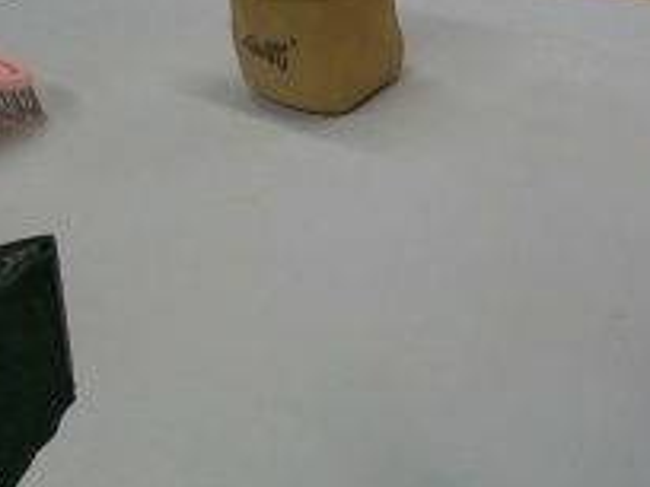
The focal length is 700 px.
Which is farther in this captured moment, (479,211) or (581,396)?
(479,211)

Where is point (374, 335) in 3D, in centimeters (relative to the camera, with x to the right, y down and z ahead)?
(1.5, 2.8, 21.5)

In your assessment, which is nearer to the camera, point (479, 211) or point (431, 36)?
point (479, 211)

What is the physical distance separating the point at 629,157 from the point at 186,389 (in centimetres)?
18.3

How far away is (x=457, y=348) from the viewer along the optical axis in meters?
0.205

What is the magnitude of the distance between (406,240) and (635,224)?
78 mm

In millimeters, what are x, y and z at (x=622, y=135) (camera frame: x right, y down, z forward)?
(120, -44, 273)

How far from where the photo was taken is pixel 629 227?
0.759 ft

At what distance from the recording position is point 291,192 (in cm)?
28.3

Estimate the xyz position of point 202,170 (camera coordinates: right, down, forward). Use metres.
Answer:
(-0.054, -0.033, 0.309)

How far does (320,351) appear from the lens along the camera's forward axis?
8.41 inches

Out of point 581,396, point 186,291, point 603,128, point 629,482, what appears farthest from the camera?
point 603,128

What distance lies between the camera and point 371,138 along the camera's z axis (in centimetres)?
30.5

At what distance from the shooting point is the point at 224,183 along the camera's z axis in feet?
0.978

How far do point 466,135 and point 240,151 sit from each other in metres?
0.102

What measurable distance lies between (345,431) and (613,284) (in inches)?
3.72

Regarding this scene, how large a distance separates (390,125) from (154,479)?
0.184 meters

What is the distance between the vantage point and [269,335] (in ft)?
0.731

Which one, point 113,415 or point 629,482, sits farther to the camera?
point 113,415

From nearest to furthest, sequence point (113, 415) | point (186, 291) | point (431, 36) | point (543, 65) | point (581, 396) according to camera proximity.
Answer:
1. point (581, 396)
2. point (113, 415)
3. point (186, 291)
4. point (543, 65)
5. point (431, 36)

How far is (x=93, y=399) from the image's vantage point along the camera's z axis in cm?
21.5

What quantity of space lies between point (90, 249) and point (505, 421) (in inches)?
6.84

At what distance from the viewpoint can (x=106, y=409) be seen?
0.693 feet
